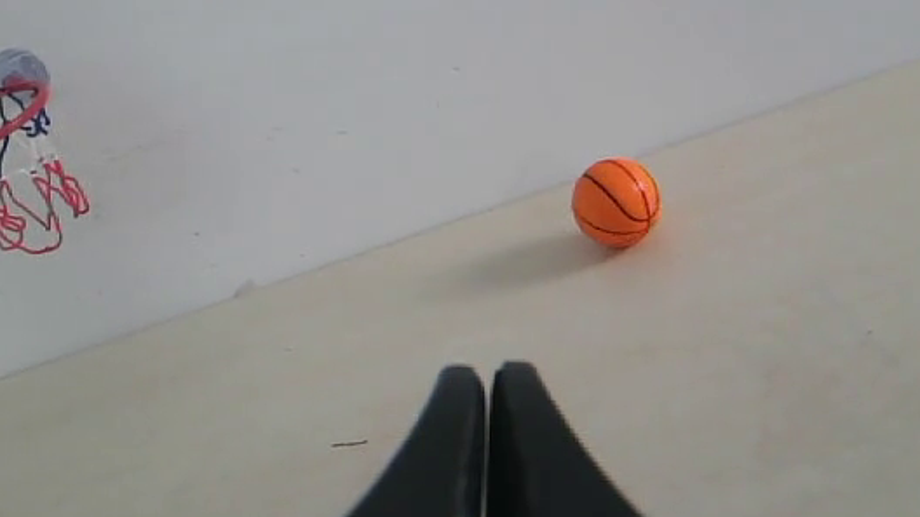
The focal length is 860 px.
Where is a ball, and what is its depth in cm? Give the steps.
Position in the image: (617, 197)
Edge pixels: (615, 159), (615, 248)
Size in pixels = 248 - 159 = 89 px
Physical size ≈ 6.0 cm
Distance = focal length × physical size / size in pixels = 860 × 6.0 / 89 = 58.0 cm
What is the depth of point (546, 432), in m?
0.095
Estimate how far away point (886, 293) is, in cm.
46.3
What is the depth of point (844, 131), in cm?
63.7
